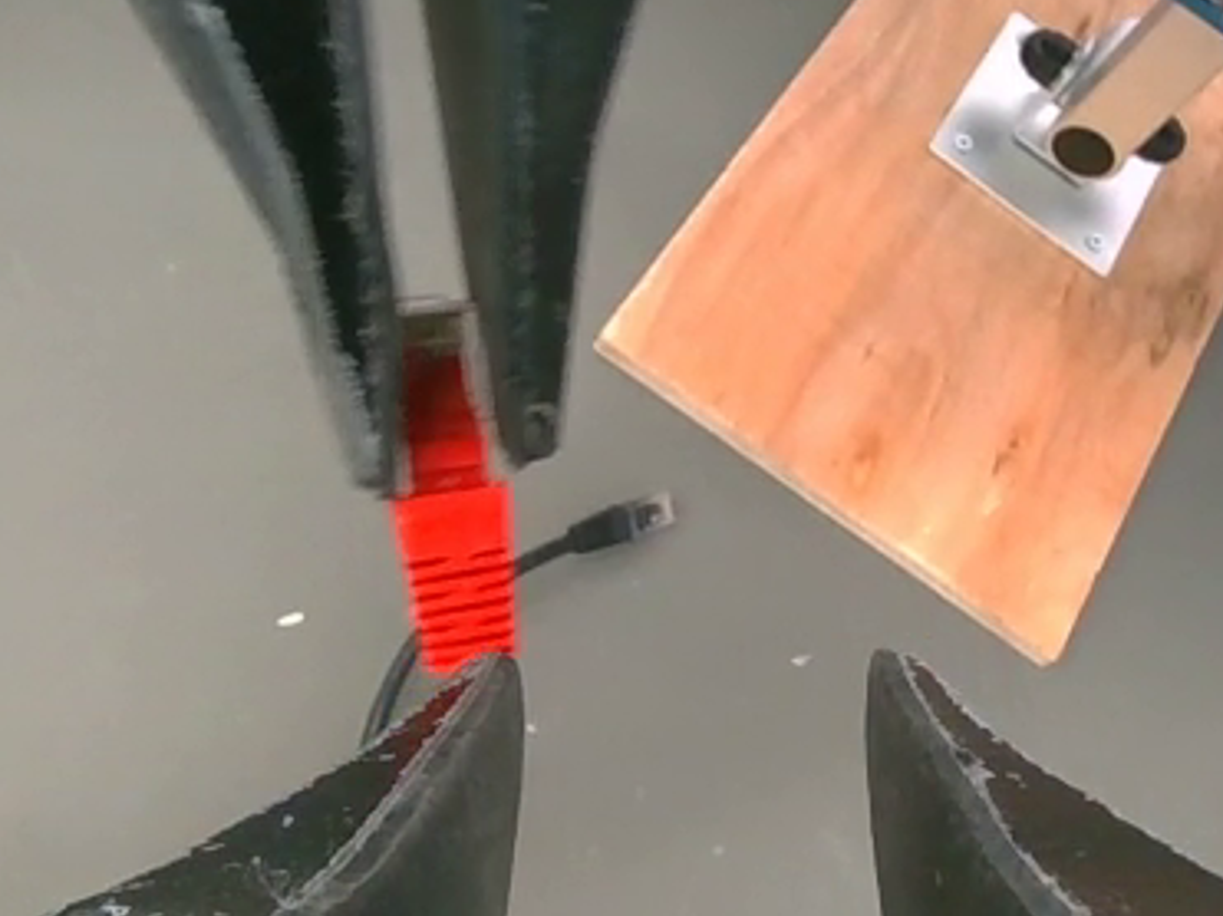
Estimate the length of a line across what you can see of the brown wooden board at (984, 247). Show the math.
Real size ≈ 22.0 cm
Edge pixels: (778, 101), (1182, 387)
Size in pixels = √((1182 - 778)² + (387 - 101)²) = 495 px
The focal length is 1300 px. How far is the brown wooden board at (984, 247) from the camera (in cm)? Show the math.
Depth = focal length · real size / size in pixels = 1300 · 22.0 / 495 = 57.8 cm
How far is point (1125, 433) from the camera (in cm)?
56.2
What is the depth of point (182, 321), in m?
0.458
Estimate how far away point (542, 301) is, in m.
0.132
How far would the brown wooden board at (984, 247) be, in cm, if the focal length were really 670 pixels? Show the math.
Depth = focal length · real size / size in pixels = 670 · 22.0 / 495 = 29.8 cm
